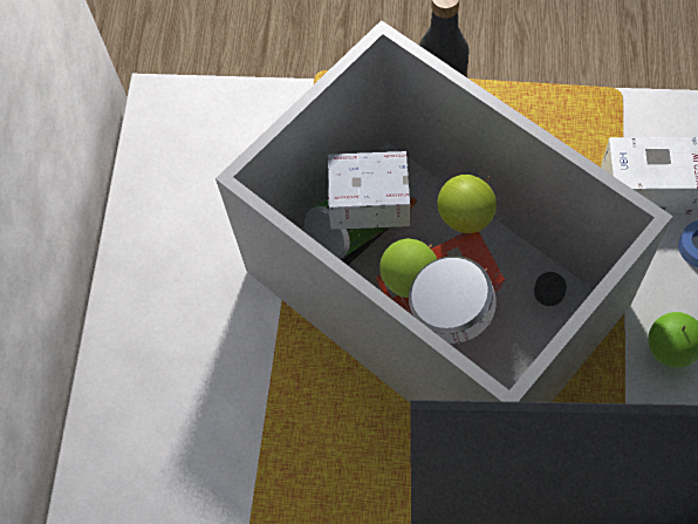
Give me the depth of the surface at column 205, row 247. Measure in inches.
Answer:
Along the camera's viewing axis, the surface at column 205, row 247 is 50.5 inches out.
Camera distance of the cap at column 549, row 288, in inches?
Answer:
From where the picture was taken, the cap at column 549, row 288 is about 47.6 inches away.
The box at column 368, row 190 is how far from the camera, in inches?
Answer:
Along the camera's viewing axis, the box at column 368, row 190 is 44.2 inches out.
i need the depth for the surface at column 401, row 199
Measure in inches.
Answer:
From the lens, the surface at column 401, row 199 is about 43.9 inches away.
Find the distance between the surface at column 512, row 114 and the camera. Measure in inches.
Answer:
Seen from the camera, the surface at column 512, row 114 lies at a depth of 42.6 inches.
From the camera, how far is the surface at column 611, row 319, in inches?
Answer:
The surface at column 611, row 319 lies at roughly 45.2 inches from the camera.
